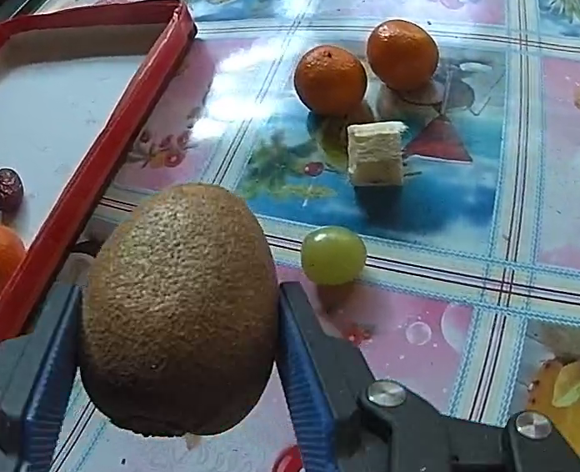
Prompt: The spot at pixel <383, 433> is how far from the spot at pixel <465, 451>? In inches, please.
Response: Around 0.6 inches.

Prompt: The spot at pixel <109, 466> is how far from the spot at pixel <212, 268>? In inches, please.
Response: Around 5.1 inches.

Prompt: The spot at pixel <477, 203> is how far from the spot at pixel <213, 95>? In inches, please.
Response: Around 6.4 inches.

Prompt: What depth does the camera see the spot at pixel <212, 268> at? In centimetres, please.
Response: Roughly 10.2 centimetres.

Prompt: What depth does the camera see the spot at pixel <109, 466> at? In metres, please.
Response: Somewhere near 0.181 metres.

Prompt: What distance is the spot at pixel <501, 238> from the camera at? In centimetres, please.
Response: Roughly 20.3 centimetres from the viewpoint.

